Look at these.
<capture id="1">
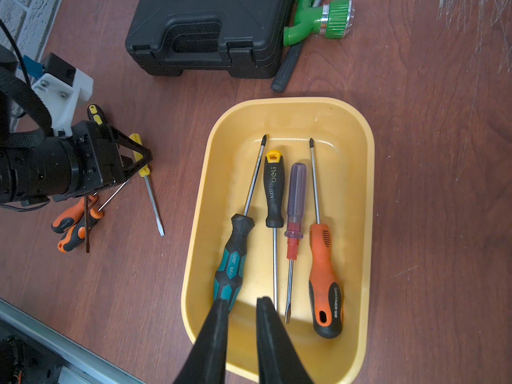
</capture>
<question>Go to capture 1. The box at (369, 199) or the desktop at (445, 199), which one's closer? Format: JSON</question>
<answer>{"estimate": "box"}</answer>
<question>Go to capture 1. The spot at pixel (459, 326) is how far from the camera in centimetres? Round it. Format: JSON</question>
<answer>{"estimate_cm": 22}</answer>
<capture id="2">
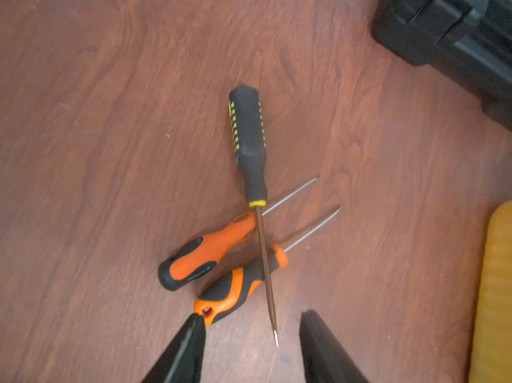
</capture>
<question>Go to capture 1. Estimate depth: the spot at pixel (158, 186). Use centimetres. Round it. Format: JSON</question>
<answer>{"estimate_cm": 32}</answer>
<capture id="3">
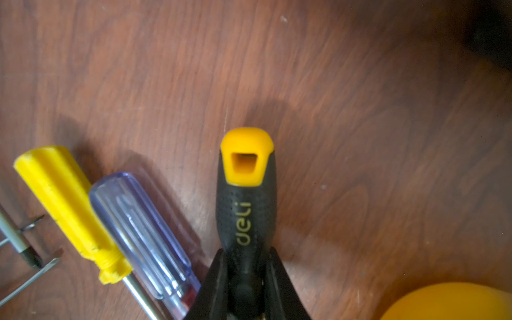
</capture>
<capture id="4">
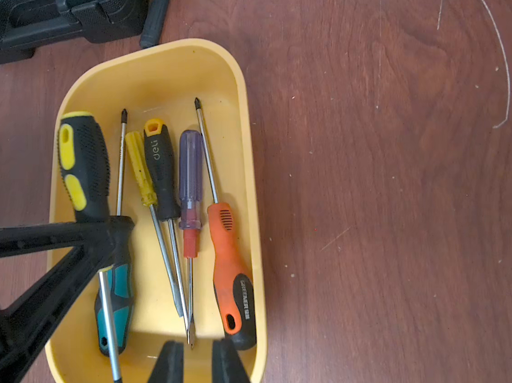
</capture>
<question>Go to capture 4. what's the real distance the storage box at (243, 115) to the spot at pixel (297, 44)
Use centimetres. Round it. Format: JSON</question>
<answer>{"estimate_cm": 12}</answer>
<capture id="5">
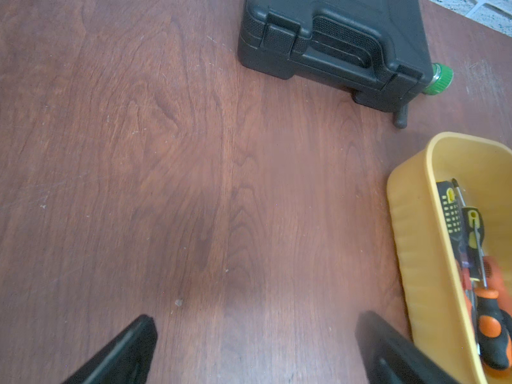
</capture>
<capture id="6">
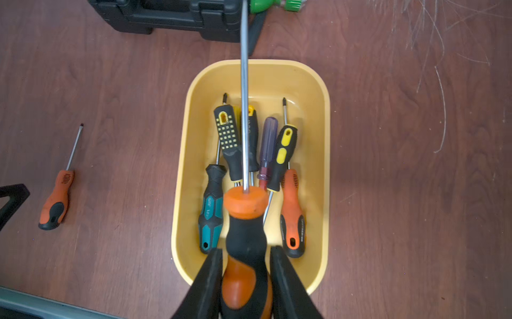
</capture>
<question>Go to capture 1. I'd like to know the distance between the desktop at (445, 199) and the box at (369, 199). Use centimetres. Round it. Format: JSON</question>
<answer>{"estimate_cm": 11}</answer>
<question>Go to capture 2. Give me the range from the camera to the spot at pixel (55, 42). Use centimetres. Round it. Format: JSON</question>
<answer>{"estimate_cm": 17}</answer>
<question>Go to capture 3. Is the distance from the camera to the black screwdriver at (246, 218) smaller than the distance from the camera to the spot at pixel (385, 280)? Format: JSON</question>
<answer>{"estimate": true}</answer>
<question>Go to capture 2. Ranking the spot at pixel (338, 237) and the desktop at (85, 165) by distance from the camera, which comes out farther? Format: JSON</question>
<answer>{"estimate": "spot at pixel (338, 237)"}</answer>
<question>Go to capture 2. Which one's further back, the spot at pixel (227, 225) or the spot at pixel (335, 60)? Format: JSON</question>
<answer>{"estimate": "spot at pixel (335, 60)"}</answer>
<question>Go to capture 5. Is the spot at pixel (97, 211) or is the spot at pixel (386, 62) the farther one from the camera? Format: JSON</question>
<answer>{"estimate": "spot at pixel (386, 62)"}</answer>
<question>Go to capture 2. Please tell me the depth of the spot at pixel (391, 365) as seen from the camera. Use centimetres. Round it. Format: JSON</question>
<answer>{"estimate_cm": 20}</answer>
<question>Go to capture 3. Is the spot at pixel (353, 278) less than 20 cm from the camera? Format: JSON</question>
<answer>{"estimate": true}</answer>
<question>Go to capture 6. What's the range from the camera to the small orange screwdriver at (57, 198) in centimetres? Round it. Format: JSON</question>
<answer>{"estimate_cm": 27}</answer>
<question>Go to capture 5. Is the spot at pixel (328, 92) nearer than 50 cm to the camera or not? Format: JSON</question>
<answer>{"estimate": true}</answer>
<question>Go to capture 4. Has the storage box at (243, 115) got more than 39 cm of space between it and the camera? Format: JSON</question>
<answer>{"estimate": false}</answer>
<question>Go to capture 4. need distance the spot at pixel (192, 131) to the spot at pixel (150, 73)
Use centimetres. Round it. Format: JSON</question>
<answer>{"estimate_cm": 6}</answer>
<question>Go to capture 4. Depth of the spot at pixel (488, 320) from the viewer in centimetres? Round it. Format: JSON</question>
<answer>{"estimate_cm": 23}</answer>
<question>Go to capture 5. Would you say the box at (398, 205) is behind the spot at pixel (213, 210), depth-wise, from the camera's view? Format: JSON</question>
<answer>{"estimate": true}</answer>
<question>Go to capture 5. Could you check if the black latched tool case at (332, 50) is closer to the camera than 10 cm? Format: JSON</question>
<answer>{"estimate": false}</answer>
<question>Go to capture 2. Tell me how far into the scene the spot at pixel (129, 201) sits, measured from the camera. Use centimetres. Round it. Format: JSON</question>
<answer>{"estimate_cm": 17}</answer>
